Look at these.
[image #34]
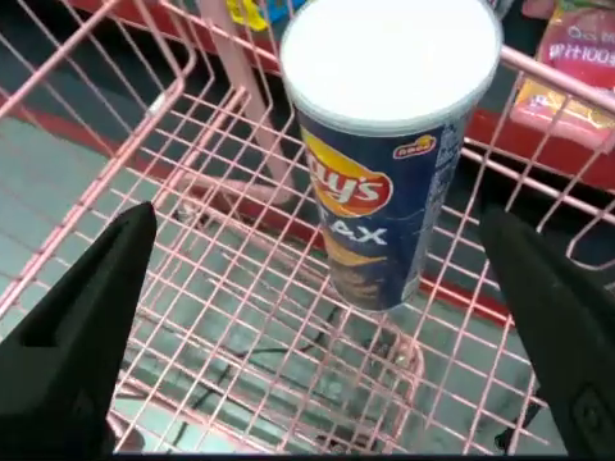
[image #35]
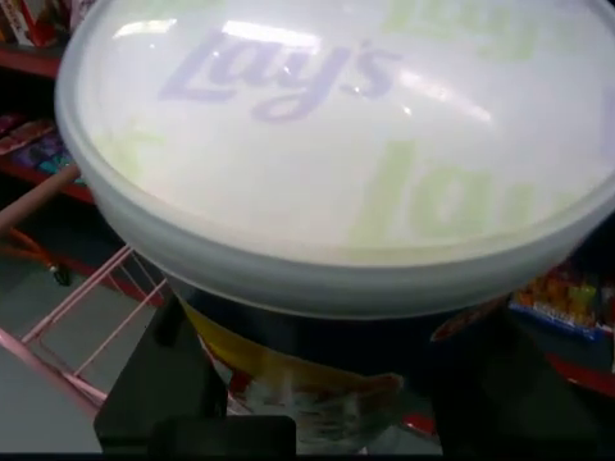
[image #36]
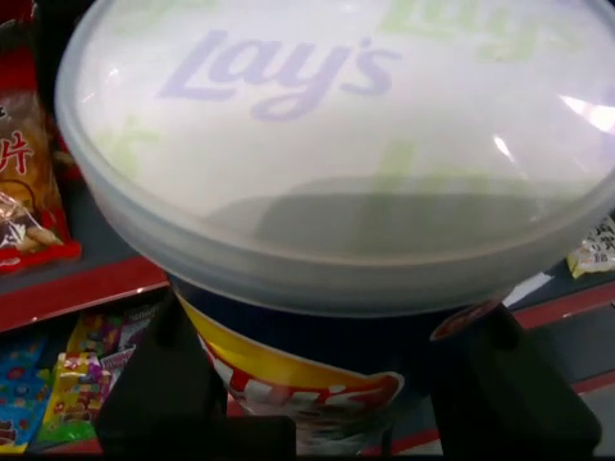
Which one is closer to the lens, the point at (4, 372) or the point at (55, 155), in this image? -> the point at (55, 155)
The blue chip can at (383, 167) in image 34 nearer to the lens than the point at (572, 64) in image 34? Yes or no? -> yes
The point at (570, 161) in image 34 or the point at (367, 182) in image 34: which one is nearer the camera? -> the point at (367, 182) in image 34
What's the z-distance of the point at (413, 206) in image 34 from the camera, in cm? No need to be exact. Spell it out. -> seventeen centimetres
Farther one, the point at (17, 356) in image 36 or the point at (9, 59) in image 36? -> the point at (17, 356) in image 36
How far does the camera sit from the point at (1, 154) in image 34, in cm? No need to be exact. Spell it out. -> one hundred eight centimetres
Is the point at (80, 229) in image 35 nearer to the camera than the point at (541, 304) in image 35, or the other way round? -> the point at (541, 304) in image 35
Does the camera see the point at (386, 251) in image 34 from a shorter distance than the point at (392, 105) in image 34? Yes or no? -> no
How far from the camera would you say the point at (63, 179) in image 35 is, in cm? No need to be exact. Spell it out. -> sixty-six centimetres
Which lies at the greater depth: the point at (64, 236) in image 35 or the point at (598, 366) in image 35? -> the point at (64, 236) in image 35
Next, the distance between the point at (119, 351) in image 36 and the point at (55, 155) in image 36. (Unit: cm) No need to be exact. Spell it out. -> forty-three centimetres
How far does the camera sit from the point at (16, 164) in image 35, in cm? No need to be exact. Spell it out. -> one hundred thirty centimetres
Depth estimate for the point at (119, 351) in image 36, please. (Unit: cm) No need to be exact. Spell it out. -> seventy-nine centimetres
